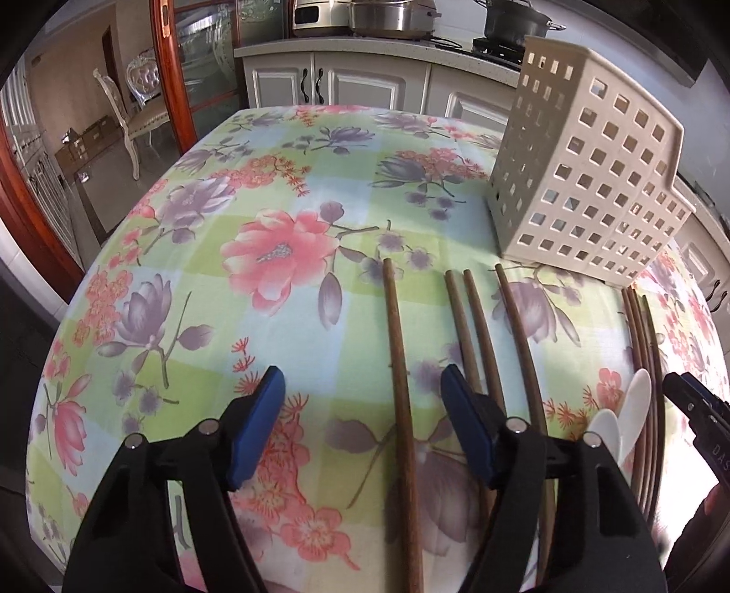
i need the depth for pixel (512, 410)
~4.7 in
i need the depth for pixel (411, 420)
~4.6 in
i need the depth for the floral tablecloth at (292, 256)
~6.6 in
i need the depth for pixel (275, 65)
~27.2 in
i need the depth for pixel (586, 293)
~6.5 in
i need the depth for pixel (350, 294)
~6.1 in
